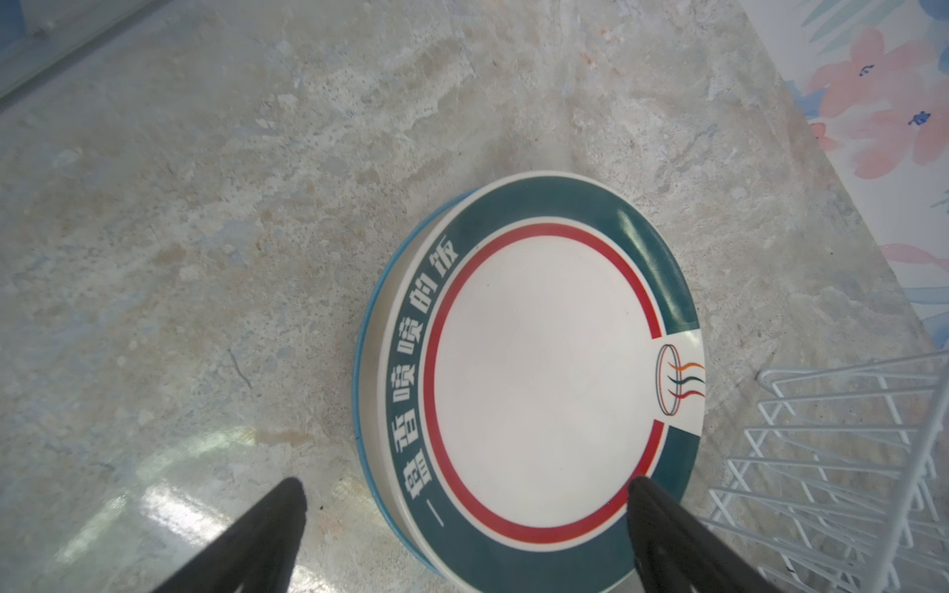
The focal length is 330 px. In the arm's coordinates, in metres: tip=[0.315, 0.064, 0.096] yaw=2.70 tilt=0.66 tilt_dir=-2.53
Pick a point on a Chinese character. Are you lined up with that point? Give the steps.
Chinese character: at (403, 427)
Where the gripper would land if lowered vertically: (419, 444)
Error right in the picture ≈ -0.007 m
Error up in the picture ≈ 0.008 m
Picture right, in the arm's axes = (cos(yaw), sin(yaw)) = (cos(2.70), sin(2.70)) = (-0.904, 0.427)
Picture up, in the arm's axes = (-sin(yaw), cos(yaw)) = (-0.427, -0.904)
Move = error right × picture right + error up × picture up = -0.007 × (-0.904, 0.427) + 0.008 × (-0.427, -0.904) = (0.003, -0.010) m
Goal = tip + move = (0.315, 0.064) + (0.003, -0.010) = (0.318, 0.054) m
Distance to move = √(0.003² + (-0.010)²) = 0.010 m
Lined up (within 0.02 m)? 0.010 < 0.02, so yes
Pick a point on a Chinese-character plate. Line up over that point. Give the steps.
Chinese-character plate: at (529, 375)
Where the gripper would land if lowered vertically: (419, 444)
Error right in the picture ≈ 0.073 m
Error up in the picture ≈ 0.021 m
Picture right, in the arm's axes = (cos(yaw), sin(yaw)) = (cos(2.70), sin(2.70)) = (-0.904, 0.427)
Picture up, in the arm's axes = (-sin(yaw), cos(yaw)) = (-0.427, -0.904)
Move = error right × picture right + error up × picture up = 0.073 × (-0.904, 0.427) + 0.021 × (-0.427, -0.904) = (-0.075, 0.012) m
Goal = tip + move = (0.315, 0.064) + (-0.075, 0.012) = (0.240, 0.076) m
Distance to move = √((-0.075)² + 0.012²) = 0.076 m
Lined up before the move (within 0.02 m)? 0.076 ≥ 0.02, so no
